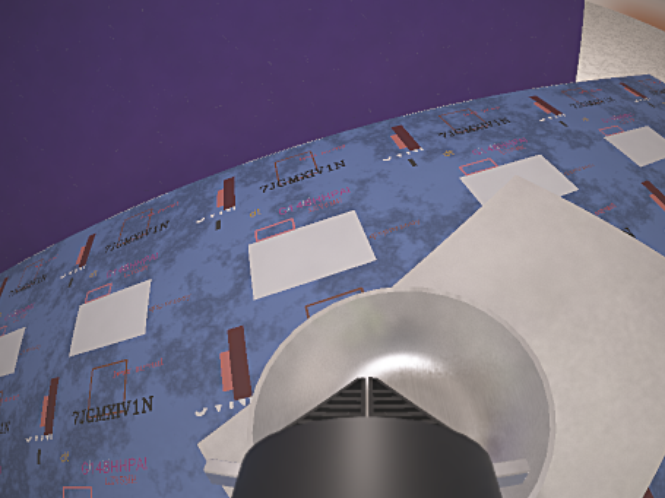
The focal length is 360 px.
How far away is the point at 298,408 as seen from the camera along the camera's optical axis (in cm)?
18.1

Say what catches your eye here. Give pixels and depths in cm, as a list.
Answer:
- bowl (426, 367): 19.2 cm

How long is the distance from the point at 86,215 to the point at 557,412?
749 millimetres

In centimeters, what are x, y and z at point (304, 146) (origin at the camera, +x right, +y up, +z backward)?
(-3.2, 11.3, -38.7)

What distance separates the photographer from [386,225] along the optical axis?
0.919ft

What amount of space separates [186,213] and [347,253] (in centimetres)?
18.7

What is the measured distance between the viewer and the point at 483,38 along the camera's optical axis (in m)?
0.518

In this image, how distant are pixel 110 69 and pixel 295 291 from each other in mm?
463

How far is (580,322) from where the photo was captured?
186mm

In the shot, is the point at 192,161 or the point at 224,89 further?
the point at 192,161

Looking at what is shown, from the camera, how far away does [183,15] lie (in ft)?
1.328

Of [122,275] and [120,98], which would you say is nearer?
[122,275]

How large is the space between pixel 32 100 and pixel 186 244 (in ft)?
1.412

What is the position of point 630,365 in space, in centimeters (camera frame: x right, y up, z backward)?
(17.9, -7.3, -15.7)

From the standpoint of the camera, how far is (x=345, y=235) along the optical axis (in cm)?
28.2

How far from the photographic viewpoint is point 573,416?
0.497ft

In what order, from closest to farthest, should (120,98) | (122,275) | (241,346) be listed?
1. (241,346)
2. (122,275)
3. (120,98)

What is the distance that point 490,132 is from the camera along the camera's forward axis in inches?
13.39
